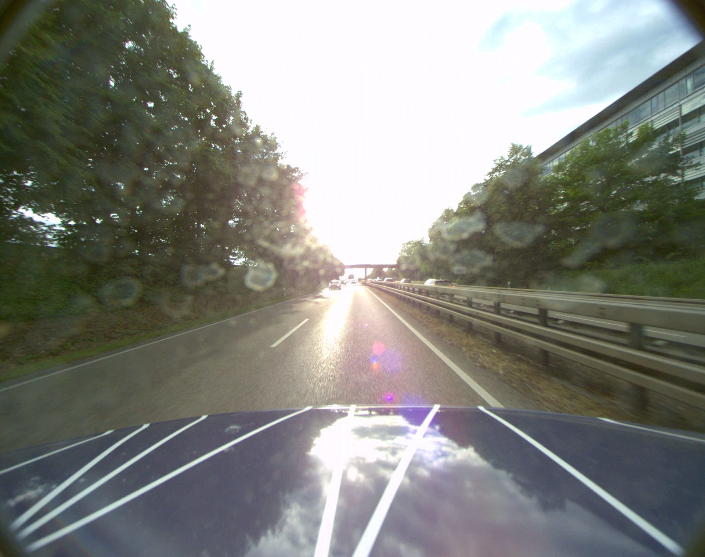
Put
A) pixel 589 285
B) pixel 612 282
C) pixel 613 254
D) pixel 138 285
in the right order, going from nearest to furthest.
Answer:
pixel 138 285
pixel 612 282
pixel 589 285
pixel 613 254

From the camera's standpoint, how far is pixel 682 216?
19.3 metres

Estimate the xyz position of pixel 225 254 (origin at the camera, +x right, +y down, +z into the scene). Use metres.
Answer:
(-9.87, -2.05, 19.02)

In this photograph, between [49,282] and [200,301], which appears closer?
[49,282]

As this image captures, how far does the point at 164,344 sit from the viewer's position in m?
7.10

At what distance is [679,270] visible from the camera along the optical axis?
13572 millimetres

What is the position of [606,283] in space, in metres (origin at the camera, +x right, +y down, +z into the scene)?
(17.01, 0.13, 16.68)

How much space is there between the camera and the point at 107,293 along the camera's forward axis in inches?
412

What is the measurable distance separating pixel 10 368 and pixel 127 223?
8.09m

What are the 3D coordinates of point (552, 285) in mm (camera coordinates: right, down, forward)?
(17434, 336, 21697)

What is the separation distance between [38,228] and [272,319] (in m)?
8.56

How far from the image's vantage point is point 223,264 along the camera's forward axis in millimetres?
19184

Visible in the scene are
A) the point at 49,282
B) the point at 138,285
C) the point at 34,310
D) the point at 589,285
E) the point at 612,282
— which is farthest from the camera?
the point at 589,285

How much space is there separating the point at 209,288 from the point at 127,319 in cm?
612

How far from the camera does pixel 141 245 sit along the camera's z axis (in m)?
12.5

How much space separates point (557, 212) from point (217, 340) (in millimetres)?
34407

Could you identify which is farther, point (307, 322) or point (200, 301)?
point (200, 301)

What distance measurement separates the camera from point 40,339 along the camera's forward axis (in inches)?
295

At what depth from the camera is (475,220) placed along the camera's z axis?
92.9 ft

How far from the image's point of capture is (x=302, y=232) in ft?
95.1

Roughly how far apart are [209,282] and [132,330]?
823cm

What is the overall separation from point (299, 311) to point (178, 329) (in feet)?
17.8
